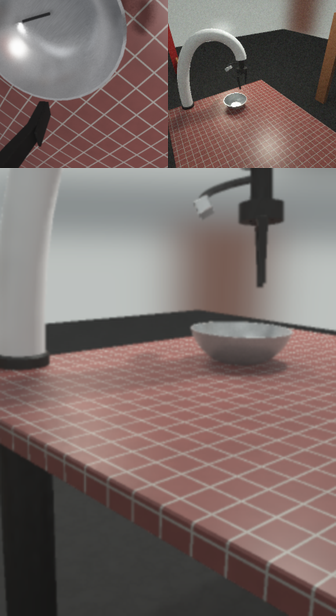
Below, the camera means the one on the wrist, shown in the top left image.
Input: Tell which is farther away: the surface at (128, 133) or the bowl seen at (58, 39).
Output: surface at (128, 133)
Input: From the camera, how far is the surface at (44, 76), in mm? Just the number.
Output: 275
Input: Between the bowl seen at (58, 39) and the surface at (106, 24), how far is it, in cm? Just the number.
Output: 7.1
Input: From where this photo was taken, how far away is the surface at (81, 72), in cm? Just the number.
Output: 26.1
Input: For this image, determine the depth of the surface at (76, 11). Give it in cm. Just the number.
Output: 24.3
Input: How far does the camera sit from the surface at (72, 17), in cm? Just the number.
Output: 24.8
